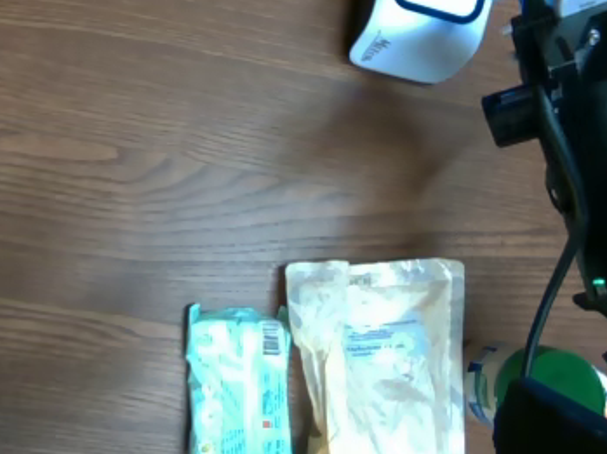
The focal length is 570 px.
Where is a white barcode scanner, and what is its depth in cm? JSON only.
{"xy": [421, 16], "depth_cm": 41.6}
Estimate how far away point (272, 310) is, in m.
0.432
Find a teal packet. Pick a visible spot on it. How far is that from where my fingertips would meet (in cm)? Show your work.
Where the fingertips would meet: pixel (219, 401), depth ≈ 9.5 cm
Teal packet: pixel (240, 340), depth ≈ 40.3 cm
Forward = object depth − fingertip depth = 40.3 − 9.5 = 30.8 cm
Right of the fingertips ≈ 1.2 cm
Down from the fingertips ≈ 6.5 cm
Total distance = √(forward² + right² + down²) = √(30.8² + 1.2² + 6.5²) = 31.5 cm
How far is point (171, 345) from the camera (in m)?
0.416
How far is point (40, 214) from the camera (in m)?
0.414
